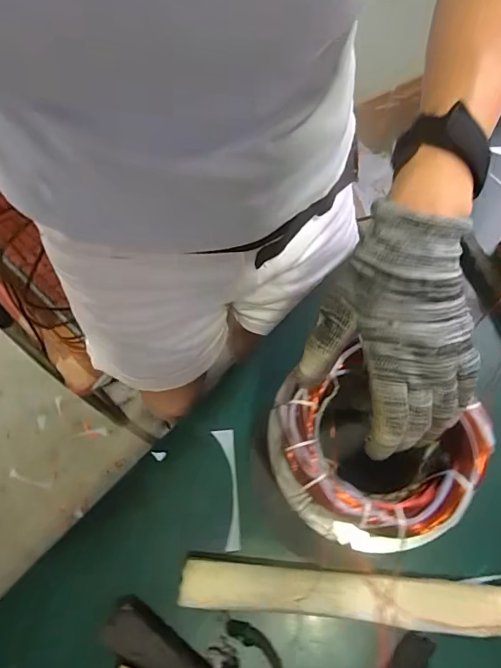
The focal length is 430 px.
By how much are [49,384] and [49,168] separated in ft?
3.257

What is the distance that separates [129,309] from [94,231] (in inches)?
5.38

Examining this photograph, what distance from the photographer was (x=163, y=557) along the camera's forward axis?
1.435 ft

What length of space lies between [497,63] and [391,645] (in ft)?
1.536

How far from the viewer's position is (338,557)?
0.407 meters

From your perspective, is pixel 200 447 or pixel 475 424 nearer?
pixel 475 424

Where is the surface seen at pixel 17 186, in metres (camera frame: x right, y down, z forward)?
(-0.186, -0.118, 0.360)

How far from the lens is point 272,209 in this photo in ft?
1.143

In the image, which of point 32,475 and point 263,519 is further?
point 32,475

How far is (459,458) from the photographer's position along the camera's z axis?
272mm

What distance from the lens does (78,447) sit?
1.159m

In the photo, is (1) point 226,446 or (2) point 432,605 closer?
(2) point 432,605

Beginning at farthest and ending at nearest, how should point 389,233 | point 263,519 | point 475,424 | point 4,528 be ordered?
point 4,528 → point 263,519 → point 475,424 → point 389,233

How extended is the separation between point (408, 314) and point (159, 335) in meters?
0.343

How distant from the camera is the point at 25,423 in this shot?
3.876ft

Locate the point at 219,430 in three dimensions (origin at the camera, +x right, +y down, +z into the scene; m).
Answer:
(-0.033, 0.106, 0.472)

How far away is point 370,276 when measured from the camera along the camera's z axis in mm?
246

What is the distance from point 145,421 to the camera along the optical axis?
117.4 centimetres

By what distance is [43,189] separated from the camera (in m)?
0.348

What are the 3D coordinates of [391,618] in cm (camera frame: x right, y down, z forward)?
(12.6, 25.4, 37.3)

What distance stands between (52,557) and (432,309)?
0.417 metres

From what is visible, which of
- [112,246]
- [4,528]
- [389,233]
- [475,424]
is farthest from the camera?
[4,528]

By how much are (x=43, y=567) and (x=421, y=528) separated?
360 mm
